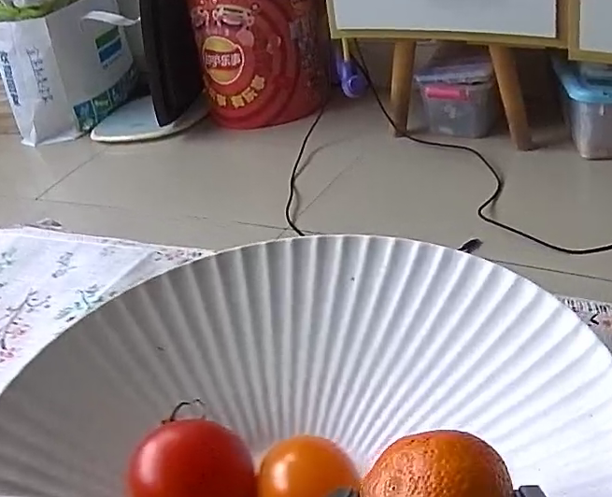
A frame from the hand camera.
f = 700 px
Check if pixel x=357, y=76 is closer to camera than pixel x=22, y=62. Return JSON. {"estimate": true}
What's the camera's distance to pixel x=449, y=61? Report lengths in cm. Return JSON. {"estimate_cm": 107.8}
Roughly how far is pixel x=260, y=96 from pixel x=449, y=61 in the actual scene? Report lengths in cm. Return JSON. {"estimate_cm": 36.0}
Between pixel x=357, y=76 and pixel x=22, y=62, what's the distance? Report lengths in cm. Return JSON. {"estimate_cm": 76.0}
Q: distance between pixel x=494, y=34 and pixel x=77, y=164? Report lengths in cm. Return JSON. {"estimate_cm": 84.3}
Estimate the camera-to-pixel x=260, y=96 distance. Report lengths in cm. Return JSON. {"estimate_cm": 125.9}
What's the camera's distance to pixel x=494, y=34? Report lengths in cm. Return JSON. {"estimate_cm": 95.1}
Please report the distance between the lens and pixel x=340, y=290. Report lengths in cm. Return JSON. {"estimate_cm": 24.5}
